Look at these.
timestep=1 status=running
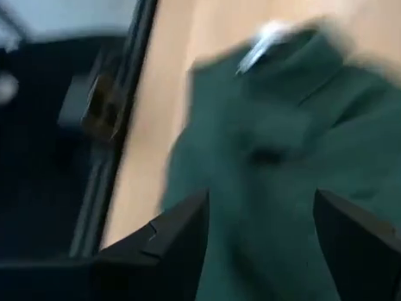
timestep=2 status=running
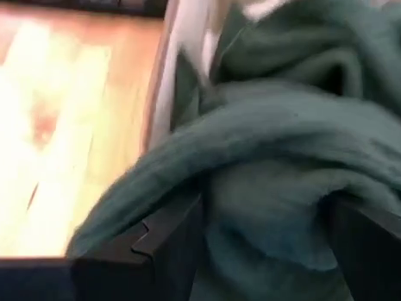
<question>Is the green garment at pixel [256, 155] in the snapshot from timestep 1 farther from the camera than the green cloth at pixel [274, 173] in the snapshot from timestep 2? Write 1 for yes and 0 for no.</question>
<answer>1</answer>
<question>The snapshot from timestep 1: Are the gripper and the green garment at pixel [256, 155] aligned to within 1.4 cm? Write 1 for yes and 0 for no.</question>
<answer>0</answer>
